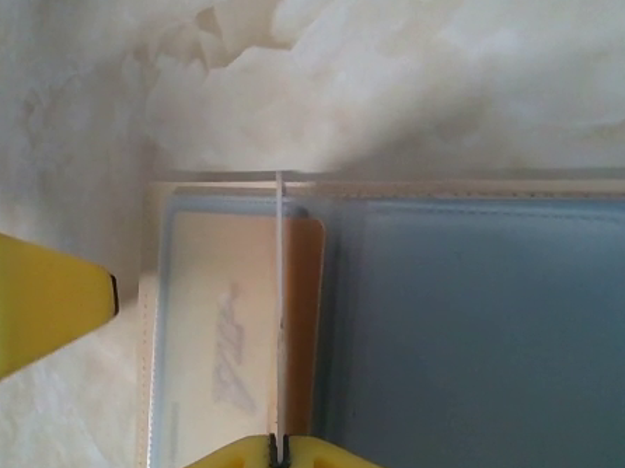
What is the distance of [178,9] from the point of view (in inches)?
7.26

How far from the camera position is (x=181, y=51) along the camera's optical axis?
18.2 cm

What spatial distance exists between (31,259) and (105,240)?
8.2 cm

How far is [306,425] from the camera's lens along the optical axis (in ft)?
0.42

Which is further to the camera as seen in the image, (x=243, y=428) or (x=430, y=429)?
(x=243, y=428)

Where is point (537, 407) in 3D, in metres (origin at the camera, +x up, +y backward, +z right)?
(-0.032, -0.101, 0.041)

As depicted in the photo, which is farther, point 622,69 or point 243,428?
point 243,428

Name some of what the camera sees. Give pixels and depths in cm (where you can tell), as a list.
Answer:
- open holder (503,380): 10.5 cm
- orange card (230,338): 14.5 cm
- clear sleeve (168,338)

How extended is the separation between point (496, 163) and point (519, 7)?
3.0 centimetres

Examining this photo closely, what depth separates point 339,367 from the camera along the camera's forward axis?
5.13 inches

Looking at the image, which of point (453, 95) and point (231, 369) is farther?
point (231, 369)

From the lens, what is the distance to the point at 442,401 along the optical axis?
0.372 ft

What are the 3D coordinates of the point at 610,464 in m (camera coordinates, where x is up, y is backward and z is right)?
(-0.039, -0.094, 0.050)

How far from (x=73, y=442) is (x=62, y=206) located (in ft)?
0.33

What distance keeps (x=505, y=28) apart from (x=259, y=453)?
0.304 feet

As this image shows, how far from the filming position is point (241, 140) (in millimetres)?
161

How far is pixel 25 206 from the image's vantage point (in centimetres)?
25.7

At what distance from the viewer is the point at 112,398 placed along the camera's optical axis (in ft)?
0.66
